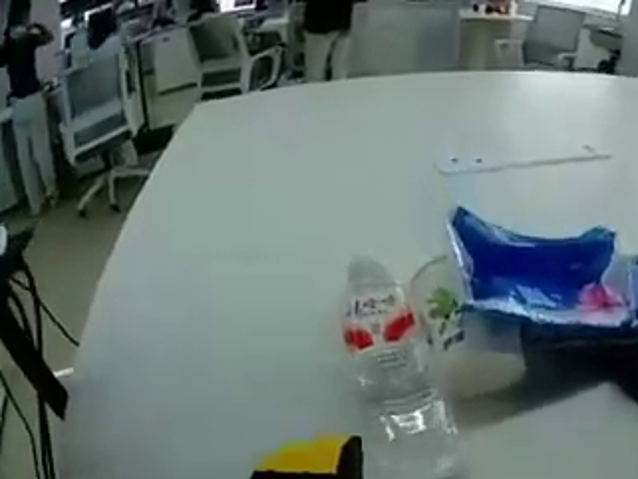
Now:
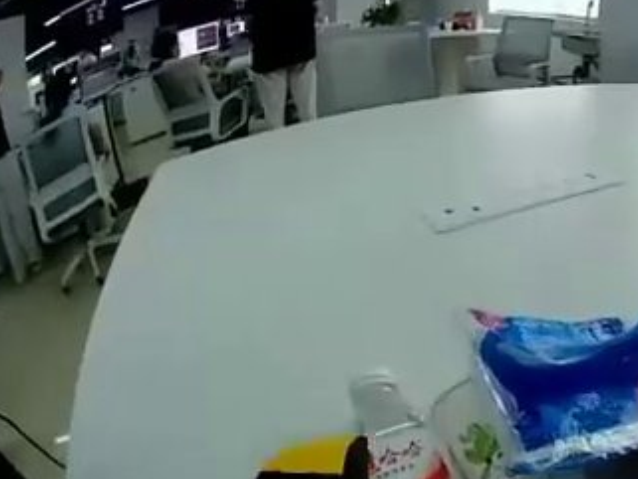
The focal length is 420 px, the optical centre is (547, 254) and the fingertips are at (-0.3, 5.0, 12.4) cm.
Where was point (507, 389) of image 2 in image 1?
[468, 251]
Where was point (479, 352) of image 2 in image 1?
[451, 222]
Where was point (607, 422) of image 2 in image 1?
[548, 305]
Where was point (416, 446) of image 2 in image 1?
[392, 298]
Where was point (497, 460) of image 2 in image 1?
[454, 316]
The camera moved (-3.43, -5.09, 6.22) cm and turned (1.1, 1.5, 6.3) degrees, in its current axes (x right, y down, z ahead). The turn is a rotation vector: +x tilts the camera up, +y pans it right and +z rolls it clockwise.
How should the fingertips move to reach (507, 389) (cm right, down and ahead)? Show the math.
Same point in image 1: (468, 251)
Lens distortion: small
With the camera's turn undone = (468, 251) rotated by (-1.1, -1.5, -6.3) degrees = (457, 268)
Disparity in y = 268 - 389 = -121 px
Pixels from centre = 268 - 254 = 14 px
Depth = (focal length * move down - pixels from centre * move ahead) / disparity = (420 * (-5.09) - 14 * 6.22) / (-121) = (-2137.8 - 87.08) / (-121) = -2224.88 / (-121) = 18.4 cm
Right of the camera ~ -1.8 cm
Down from the camera ~ 6.1 cm
From the fingertips = (right, down, depth) - fingertips = (-1.8, 6.1, 18.4) - (-0.3, 5.0, 12.4) = (-1.5, 1.1, 6.0) cm
Between the fingers? no
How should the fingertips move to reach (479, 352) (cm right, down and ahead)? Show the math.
Same point in image 1: (451, 222)
Lens distortion: small
With the camera's turn undone = (451, 222) rotated by (-1.1, -1.5, -6.3) degrees = (437, 241)
Disparity in y = 241 - 352 = -111 px
Pixels from centre = 241 - 254 = -13 px
Depth = (focal length * move down - pixels from centre * move ahead) / disparity = (420 * (-5.09) - (-13) * 6.22) / (-111) = (-2137.8 - (-80.86)) / (-111) = -2056.94 / (-111) = 18.5 cm
Right of the camera ~ -3.1 cm
Down from the camera ~ 4.5 cm
From the fingertips = (right, down, depth) - fingertips = (-3.1, 4.5, 18.5) - (-0.3, 5.0, 12.4) = (-2.8, -0.5, 6.1) cm
Between the fingers? no
